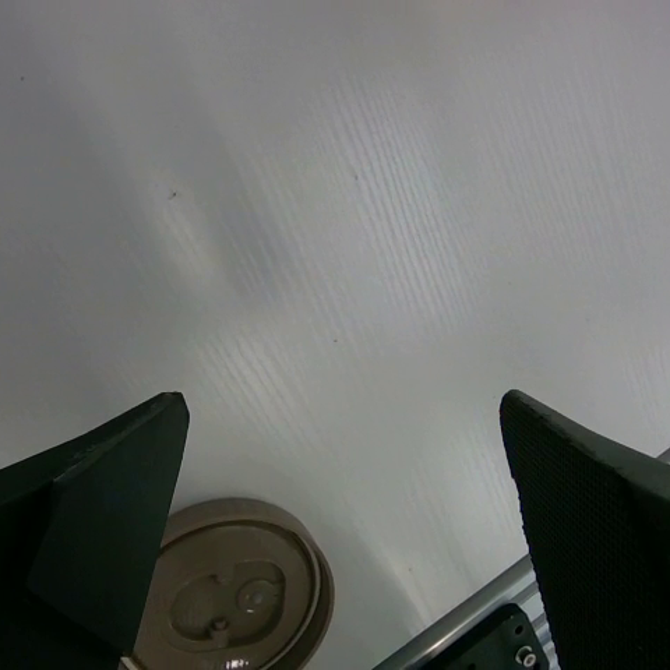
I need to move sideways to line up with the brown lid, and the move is 5 cm left.
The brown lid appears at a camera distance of 29 cm.
